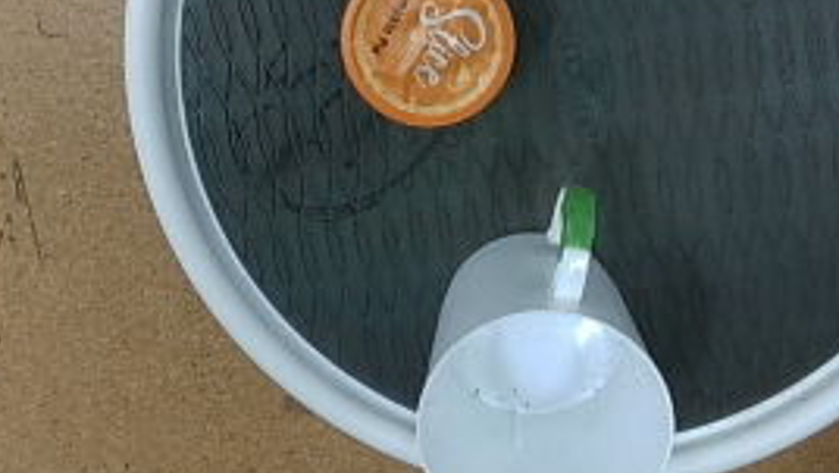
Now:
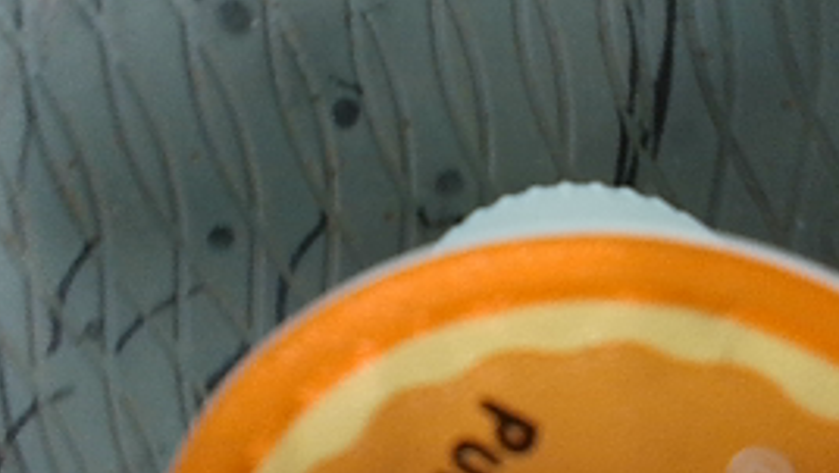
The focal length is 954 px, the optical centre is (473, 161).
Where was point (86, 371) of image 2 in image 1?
[277, 96]
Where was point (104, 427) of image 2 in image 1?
[283, 121]
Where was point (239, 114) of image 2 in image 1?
out of view
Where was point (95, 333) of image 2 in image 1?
[283, 81]
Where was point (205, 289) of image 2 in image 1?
[327, 64]
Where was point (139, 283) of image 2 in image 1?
[302, 61]
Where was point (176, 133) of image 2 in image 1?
[321, 2]
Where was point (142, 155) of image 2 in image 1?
[307, 10]
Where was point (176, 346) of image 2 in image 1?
[314, 87]
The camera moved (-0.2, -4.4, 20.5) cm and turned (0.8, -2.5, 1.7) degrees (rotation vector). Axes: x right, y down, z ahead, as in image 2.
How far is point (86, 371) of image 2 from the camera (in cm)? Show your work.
In image 1: (277, 96)
Lens distortion: small
Corrected for the turn = (277, 96) rotated by (-0.8, 2.5, -1.7) degrees = (319, 115)
Shift in y = 115 - 371 = -256 px
Pixels from centre = 115 - 161 = -46 px
Depth = (focal length · move down - pixels from centre · move ahead) / shift = (954 · (-4.4) - (-46) · 20.5) / (-256) = (-4197.6 - (-943)) / (-256) = -3254.6 / (-256) = 12.7 cm
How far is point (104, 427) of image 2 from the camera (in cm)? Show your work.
In image 1: (283, 121)
Lens distortion: small
Corrected for the turn = (283, 121) rotated by (-0.8, 2.5, -1.7) degrees = (325, 140)
Shift in y = 140 - 427 = -287 px
Pixels from centre = 140 - 161 = -21 px
Depth = (focal length · move down - pixels from centre · move ahead) / shift = (954 · (-4.4) - (-21) · 20.5) / (-287) = (-4197.6 - (-430.5)) / (-287) = -3767.1 / (-287) = 13.1 cm
